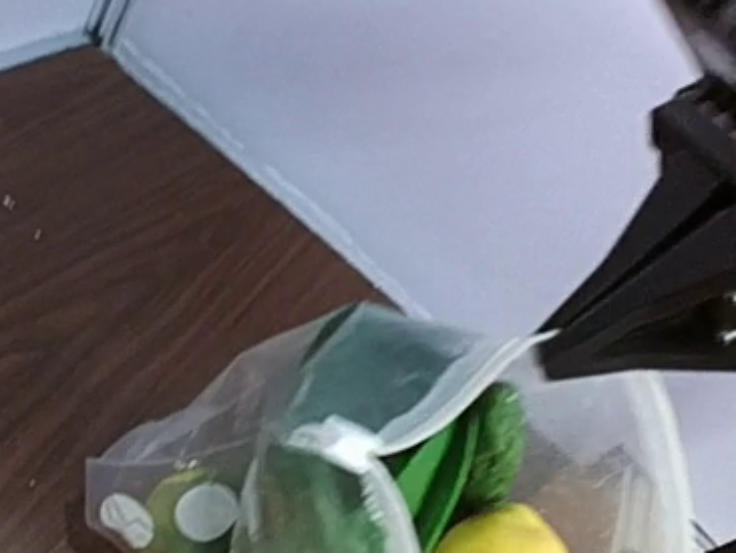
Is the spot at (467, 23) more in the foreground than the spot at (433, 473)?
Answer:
no
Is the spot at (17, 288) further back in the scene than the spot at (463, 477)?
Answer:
yes
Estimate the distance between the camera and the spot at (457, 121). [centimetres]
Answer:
approximately 59cm
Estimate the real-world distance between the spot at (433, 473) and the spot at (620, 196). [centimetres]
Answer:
approximately 42cm
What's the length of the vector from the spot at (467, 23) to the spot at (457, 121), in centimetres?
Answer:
approximately 9cm
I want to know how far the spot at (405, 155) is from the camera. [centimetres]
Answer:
approximately 62cm
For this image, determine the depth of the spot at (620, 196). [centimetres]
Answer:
approximately 56cm
